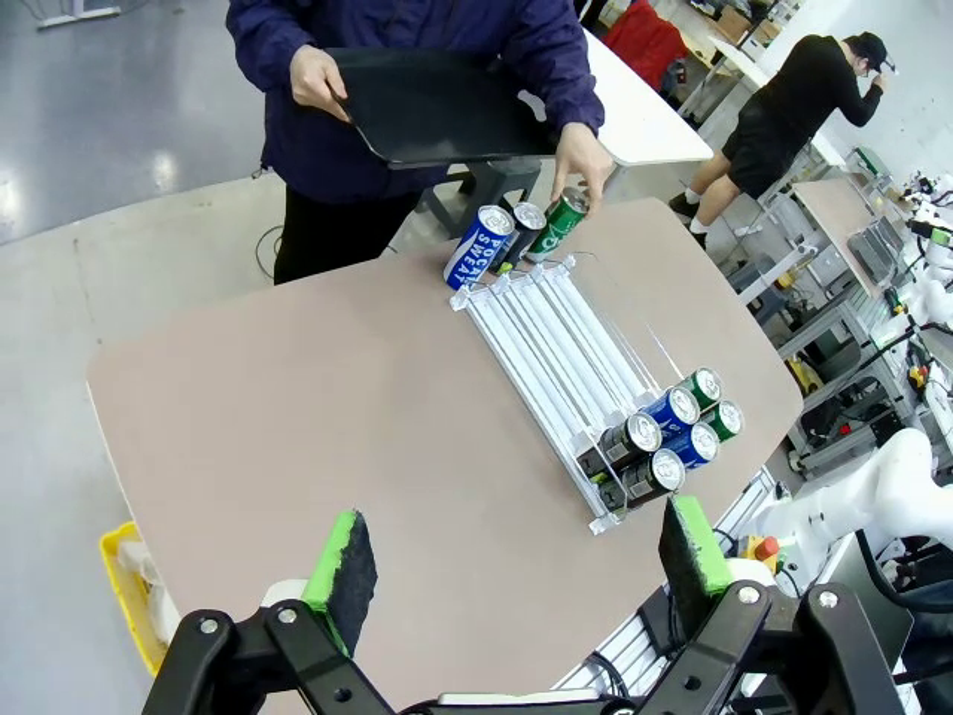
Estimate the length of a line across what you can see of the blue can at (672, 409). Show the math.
Physical span ≈ 5.3 cm
Opposite edges: (662, 395), (687, 429)
Span in pixels = √((687 − 662)² + (429 − 395)²) = 42 px
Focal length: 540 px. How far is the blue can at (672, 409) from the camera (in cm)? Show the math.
Depth = focal length × physical span ÷ span in pixels = 540 × 5.3 ÷ 42 = 68.1 cm
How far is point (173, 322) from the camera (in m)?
0.57
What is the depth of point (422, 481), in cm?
61.5
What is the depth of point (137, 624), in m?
0.93
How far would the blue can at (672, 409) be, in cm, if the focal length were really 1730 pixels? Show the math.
Depth = focal length × physical span ÷ span in pixels = 1730 × 5.3 ÷ 42 = 218.3 cm
